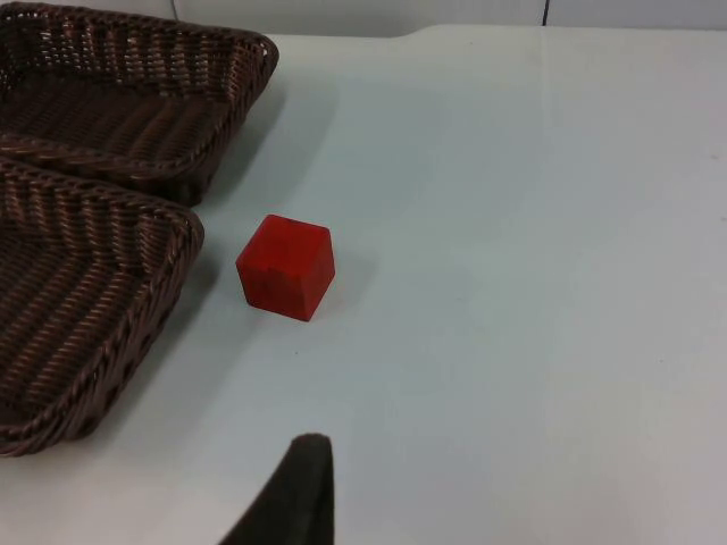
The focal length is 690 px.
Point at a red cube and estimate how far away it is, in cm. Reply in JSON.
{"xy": [287, 266], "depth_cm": 45.7}
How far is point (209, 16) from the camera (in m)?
0.75
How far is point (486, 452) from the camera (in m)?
0.42
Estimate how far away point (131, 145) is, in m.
0.60
